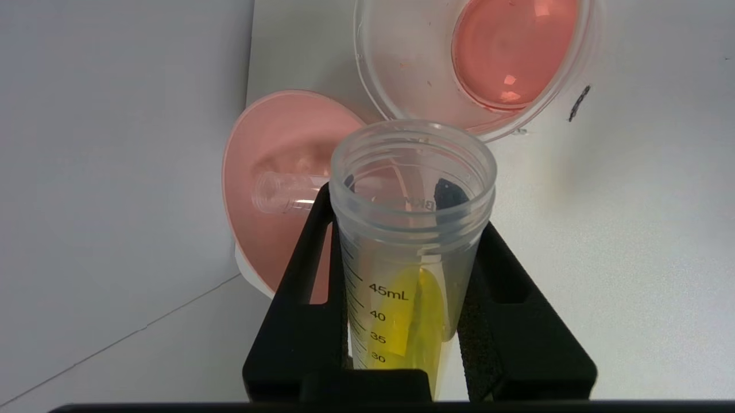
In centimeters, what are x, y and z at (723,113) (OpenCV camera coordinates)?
(16.9, -4.3, 17.3)

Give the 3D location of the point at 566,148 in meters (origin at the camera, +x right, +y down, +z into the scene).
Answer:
(0.117, -0.032, 0.212)

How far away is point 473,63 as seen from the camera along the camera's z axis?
221 millimetres

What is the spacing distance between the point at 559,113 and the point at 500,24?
2.38 inches

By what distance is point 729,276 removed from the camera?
189mm

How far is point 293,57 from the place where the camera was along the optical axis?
29.2cm

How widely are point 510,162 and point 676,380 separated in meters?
0.16

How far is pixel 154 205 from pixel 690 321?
0.37m

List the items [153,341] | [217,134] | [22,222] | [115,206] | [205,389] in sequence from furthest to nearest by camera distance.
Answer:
1. [205,389]
2. [153,341]
3. [217,134]
4. [115,206]
5. [22,222]

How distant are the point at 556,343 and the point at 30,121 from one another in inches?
10.84

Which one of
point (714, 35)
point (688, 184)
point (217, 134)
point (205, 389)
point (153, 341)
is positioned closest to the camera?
point (714, 35)

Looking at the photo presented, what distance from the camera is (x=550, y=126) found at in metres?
0.21

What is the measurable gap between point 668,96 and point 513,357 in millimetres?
188

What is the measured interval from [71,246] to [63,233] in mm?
13

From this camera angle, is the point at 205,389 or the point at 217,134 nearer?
the point at 217,134

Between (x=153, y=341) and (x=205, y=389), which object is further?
(x=205, y=389)

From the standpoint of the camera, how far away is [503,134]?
224mm

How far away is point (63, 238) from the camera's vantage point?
25.1cm

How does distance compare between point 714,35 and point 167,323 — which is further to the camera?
point 167,323

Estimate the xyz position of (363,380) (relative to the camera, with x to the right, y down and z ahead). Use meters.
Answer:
(0.000, 0.029, 0.061)

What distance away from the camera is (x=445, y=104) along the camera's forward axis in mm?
236

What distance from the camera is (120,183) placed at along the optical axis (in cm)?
26.8

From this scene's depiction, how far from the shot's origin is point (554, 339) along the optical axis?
0.07 m
